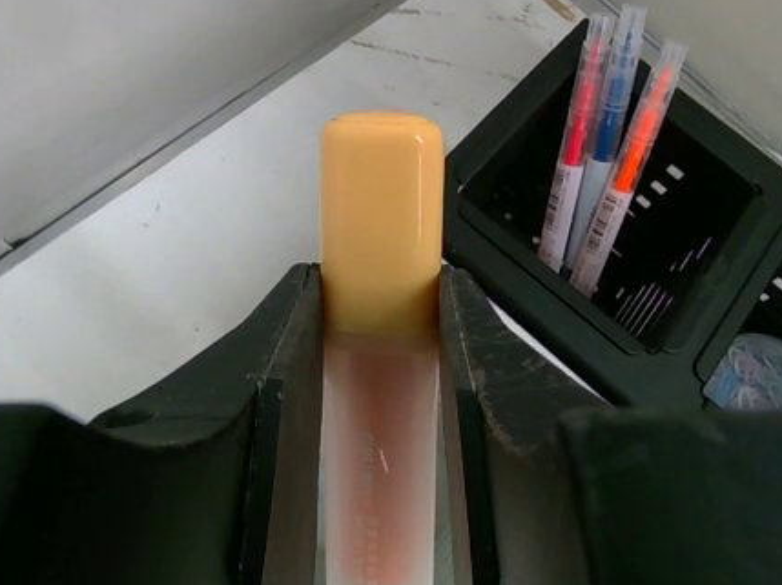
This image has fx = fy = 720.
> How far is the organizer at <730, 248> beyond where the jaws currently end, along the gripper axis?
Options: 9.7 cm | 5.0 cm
5.0 cm
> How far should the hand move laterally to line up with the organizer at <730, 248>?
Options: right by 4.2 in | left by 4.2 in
right by 4.2 in
